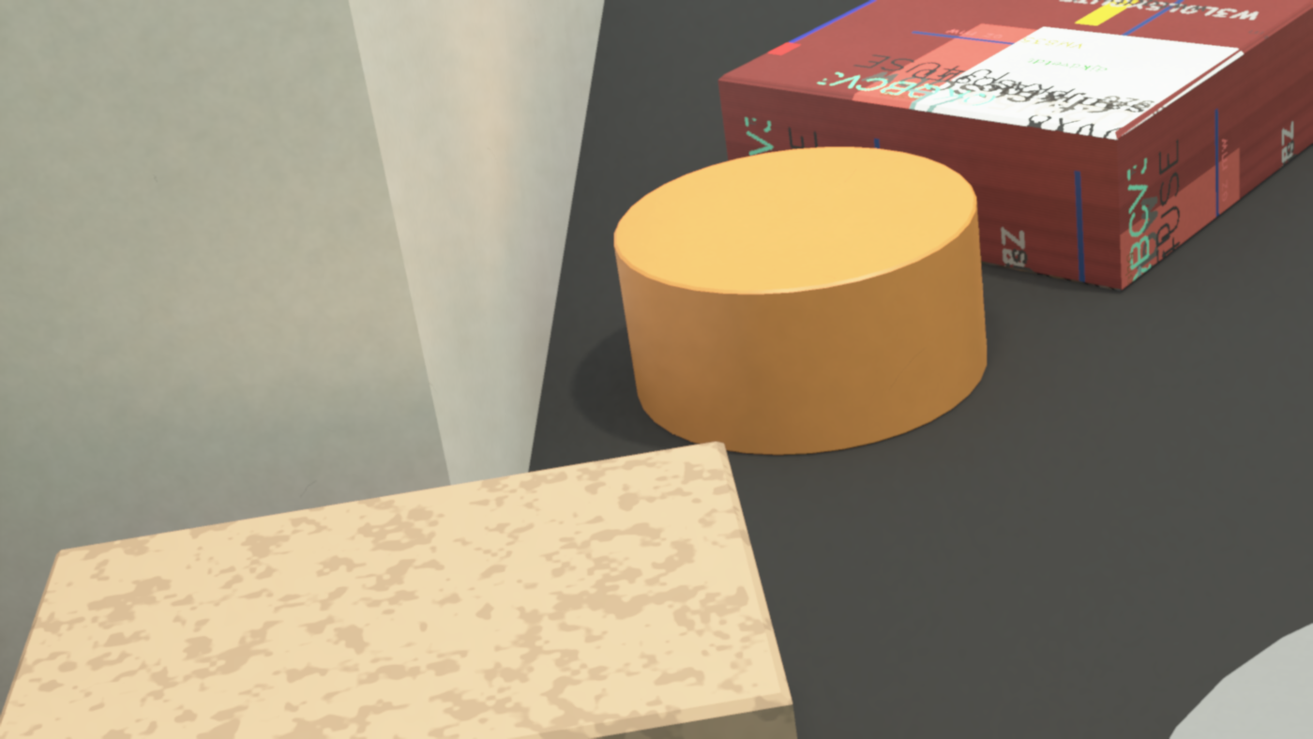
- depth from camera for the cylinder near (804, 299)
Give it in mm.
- about 267 mm
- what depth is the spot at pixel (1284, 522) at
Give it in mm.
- about 246 mm
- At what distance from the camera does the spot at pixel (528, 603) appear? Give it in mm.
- about 184 mm
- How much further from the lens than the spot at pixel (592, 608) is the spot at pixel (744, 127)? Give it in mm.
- about 167 mm
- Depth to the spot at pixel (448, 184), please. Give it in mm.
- about 246 mm
